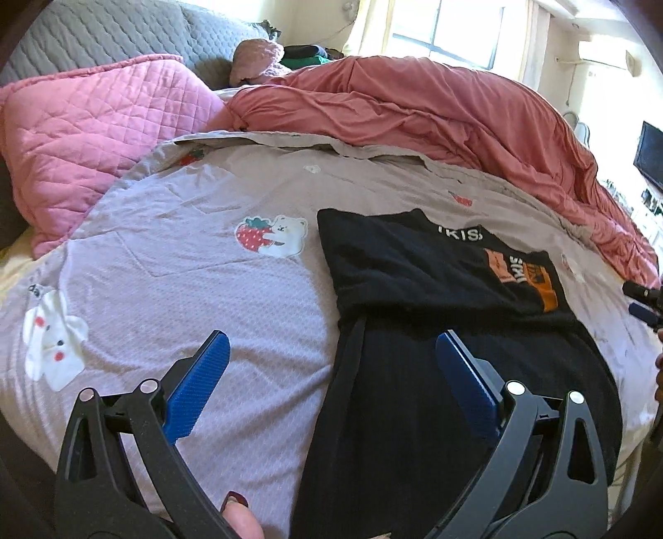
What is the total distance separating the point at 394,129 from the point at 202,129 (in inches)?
19.83

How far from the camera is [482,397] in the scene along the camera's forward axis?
0.07 metres

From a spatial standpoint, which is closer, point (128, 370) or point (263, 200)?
point (128, 370)

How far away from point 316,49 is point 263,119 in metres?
1.34

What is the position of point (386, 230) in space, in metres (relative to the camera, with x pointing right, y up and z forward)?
(0.066, 0.040, 0.293)

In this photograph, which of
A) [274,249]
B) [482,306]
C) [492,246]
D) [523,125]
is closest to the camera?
[482,306]

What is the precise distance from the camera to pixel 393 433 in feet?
0.45

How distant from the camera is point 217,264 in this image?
25.6 cm

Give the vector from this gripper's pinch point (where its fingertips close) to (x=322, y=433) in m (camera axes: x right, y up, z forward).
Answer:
(-0.005, -0.069, 0.003)

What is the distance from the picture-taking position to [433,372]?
0.576 feet

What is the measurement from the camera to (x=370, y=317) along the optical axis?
0.21 metres

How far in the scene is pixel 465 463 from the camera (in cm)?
11.8

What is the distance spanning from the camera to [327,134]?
56.3cm

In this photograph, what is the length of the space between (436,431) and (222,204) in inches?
14.64

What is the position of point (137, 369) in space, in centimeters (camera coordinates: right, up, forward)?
(-14.5, -7.9, 13.9)

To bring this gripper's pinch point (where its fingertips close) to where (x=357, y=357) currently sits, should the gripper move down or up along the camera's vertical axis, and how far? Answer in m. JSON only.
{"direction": "down", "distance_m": 0.032}

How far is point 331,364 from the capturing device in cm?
18.5

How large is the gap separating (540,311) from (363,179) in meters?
0.38

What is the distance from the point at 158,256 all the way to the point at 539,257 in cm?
55.8

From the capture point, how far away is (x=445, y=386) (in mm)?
166

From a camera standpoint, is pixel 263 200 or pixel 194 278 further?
pixel 263 200

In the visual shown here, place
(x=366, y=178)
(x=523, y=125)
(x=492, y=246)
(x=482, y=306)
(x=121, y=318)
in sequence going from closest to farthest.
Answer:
(x=121, y=318), (x=482, y=306), (x=492, y=246), (x=366, y=178), (x=523, y=125)

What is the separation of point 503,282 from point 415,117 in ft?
1.68

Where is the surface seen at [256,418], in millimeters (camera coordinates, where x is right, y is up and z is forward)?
(-48, -100, 140)

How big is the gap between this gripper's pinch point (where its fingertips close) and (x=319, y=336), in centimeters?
8.1

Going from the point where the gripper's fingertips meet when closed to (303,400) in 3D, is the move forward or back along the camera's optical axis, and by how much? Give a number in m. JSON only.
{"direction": "forward", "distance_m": 0.028}

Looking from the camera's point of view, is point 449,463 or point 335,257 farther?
point 335,257
